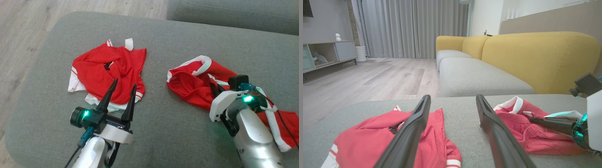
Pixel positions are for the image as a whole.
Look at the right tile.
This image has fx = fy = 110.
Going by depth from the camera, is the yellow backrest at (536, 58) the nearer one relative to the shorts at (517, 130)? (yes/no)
No.
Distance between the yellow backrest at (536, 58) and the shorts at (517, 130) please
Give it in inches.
It's about 28.7 inches.
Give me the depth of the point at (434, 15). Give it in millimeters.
About 3105 millimeters from the camera.
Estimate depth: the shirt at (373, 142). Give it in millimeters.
184 millimeters, roughly.
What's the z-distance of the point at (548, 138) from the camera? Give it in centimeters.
Looks like 21.5 centimeters.
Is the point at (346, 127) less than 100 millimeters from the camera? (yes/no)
No.
